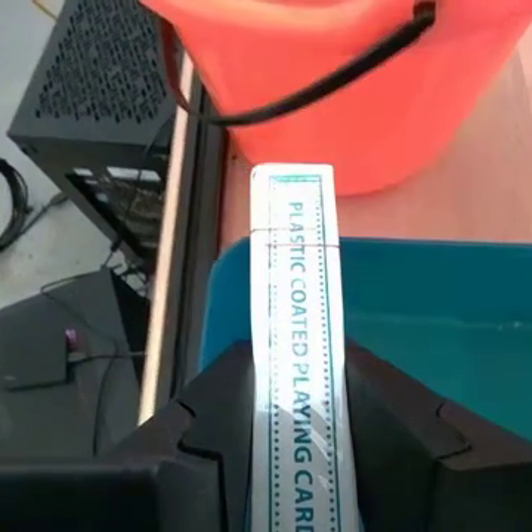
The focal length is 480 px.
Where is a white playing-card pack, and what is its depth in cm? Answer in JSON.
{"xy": [293, 297], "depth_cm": 9.8}
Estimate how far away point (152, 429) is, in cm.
6.5
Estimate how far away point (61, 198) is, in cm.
129.3
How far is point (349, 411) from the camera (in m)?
0.09
